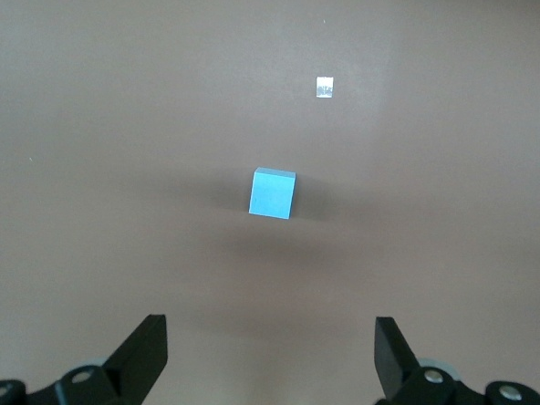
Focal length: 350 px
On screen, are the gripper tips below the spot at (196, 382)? no
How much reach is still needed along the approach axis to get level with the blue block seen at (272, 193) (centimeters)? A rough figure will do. 35 cm
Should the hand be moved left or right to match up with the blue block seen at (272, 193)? left
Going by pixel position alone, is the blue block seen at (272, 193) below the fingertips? no
